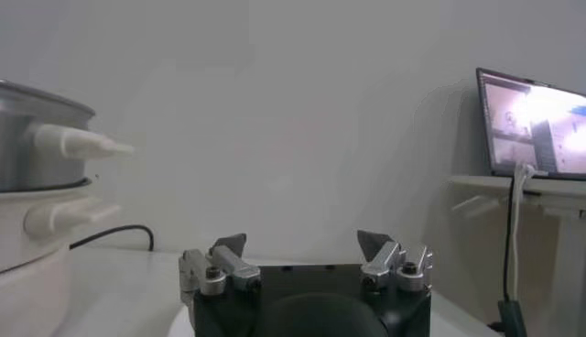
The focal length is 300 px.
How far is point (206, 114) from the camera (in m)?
0.592
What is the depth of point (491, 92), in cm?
70.6
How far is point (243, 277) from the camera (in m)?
0.145
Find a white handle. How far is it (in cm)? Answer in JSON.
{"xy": [71, 143], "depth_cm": 22.9}
